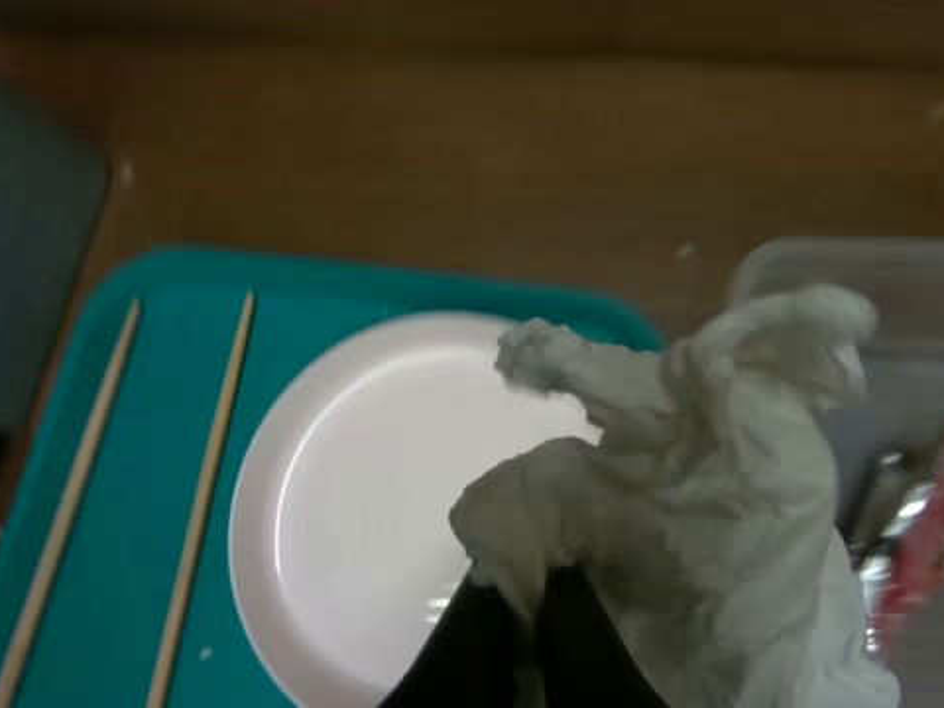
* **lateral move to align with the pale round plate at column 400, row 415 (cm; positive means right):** -6.0
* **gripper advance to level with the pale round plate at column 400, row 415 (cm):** 19.2
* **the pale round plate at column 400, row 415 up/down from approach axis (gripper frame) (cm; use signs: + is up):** -8.3
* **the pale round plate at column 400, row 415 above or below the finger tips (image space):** above
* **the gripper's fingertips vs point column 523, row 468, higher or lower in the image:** lower
